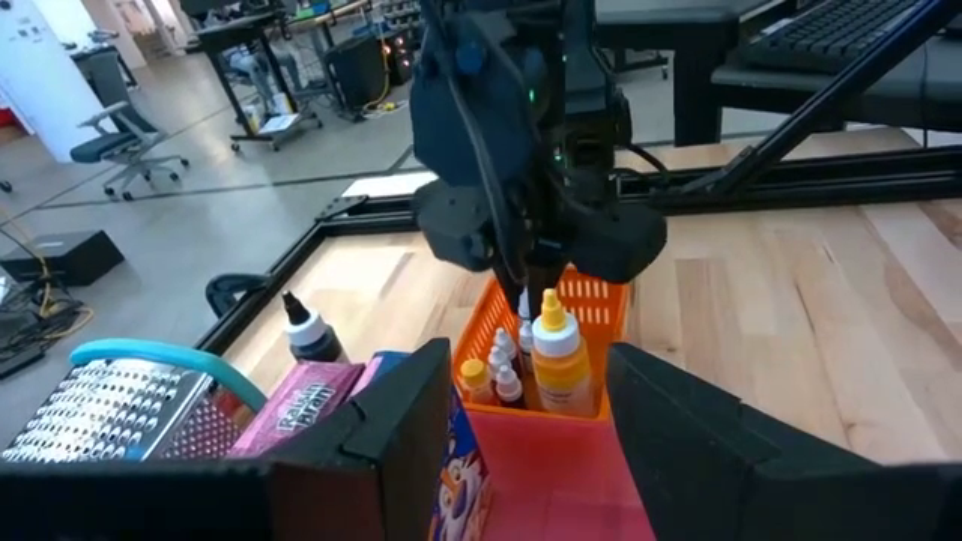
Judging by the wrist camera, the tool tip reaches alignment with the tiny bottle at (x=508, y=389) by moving down.
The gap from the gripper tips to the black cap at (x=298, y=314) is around twenty-eight centimetres.
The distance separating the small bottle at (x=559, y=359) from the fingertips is eighteen centimetres.
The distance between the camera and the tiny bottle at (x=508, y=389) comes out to thirty-four centimetres.
